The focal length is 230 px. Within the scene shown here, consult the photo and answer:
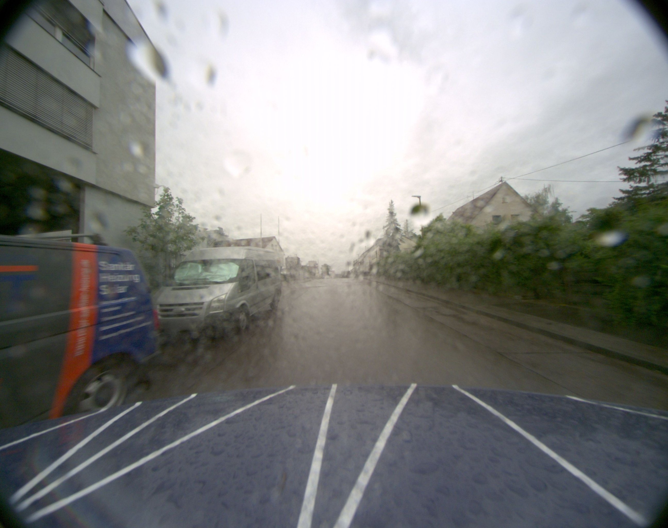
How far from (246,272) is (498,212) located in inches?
1158

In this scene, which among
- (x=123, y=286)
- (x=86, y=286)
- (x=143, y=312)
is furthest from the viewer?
(x=143, y=312)

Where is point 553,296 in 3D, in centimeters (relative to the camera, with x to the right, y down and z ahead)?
(746, 102, 801)

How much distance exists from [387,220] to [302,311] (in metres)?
28.8

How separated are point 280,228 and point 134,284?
31.5 metres

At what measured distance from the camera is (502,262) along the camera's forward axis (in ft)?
29.4

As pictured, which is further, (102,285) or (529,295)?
(529,295)

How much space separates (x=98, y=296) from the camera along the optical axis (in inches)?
97.2

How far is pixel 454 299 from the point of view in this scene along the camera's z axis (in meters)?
9.87

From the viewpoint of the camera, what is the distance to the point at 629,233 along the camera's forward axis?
4.72 meters

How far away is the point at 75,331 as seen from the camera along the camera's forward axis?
2.16 metres

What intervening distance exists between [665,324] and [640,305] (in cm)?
45

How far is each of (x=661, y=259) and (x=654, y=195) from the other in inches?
1108

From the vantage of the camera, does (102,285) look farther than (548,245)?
No

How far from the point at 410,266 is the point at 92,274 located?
18.4 m

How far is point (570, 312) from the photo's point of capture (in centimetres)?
628

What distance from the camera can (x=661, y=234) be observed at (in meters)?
4.33

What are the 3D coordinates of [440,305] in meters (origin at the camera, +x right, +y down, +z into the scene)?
(4.27, 1.57, 9.55)

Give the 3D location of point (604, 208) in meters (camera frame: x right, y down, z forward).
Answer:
(33.36, -7.16, 29.11)

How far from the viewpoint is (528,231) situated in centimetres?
786

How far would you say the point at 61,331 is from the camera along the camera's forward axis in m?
2.05

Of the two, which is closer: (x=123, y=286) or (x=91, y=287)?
(x=91, y=287)

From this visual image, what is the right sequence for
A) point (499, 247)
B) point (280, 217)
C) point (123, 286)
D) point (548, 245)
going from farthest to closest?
point (280, 217) > point (499, 247) > point (548, 245) > point (123, 286)
